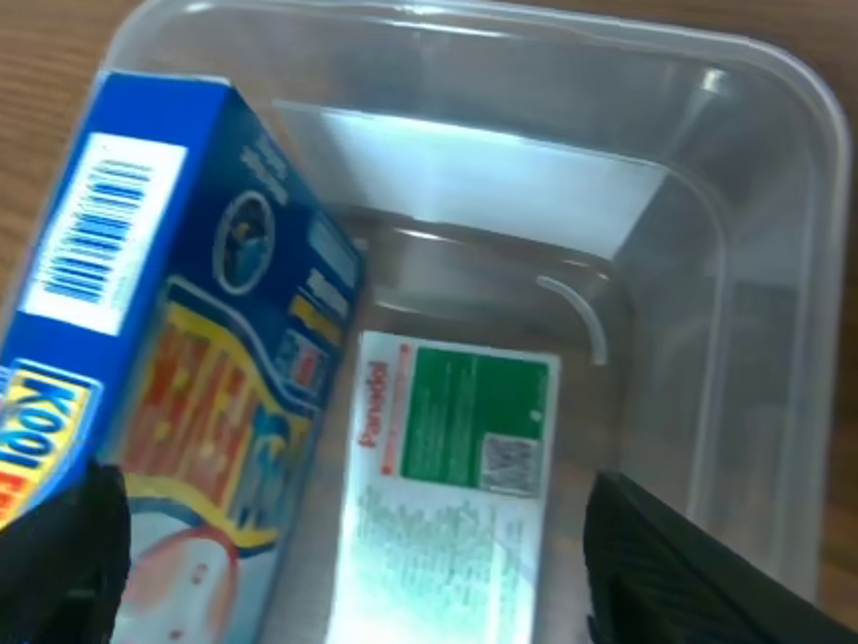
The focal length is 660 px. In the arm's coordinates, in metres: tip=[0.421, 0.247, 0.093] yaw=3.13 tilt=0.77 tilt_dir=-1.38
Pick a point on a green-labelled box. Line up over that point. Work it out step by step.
Green-labelled box: pixel (445, 471)
Going straight down, the gripper lands at: (410, 515)
Error right in the picture ≈ 0.009 m
Error up in the picture ≈ 0.011 m
Picture right, in the arm's axes = (cos(yaw), sin(yaw)) = (cos(3.13), sin(3.13)) = (-1.000, 0.012)
Picture up, in the arm's axes = (-sin(yaw), cos(yaw)) = (-0.012, -1.000)
Move = error right * picture right + error up * picture up = 0.009 * (-1.000, 0.012) + 0.011 * (-0.012, -1.000) = (-0.009, -0.011) m
Goal = tip + move = (0.421, 0.247) + (-0.009, -0.011) = (0.412, 0.236) m
Distance to move = sqrt((-0.009)^2 + (-0.011)^2) = 0.014 m
Lined up before moving (within 0.02 m)? 0.014 < 0.02, so yes
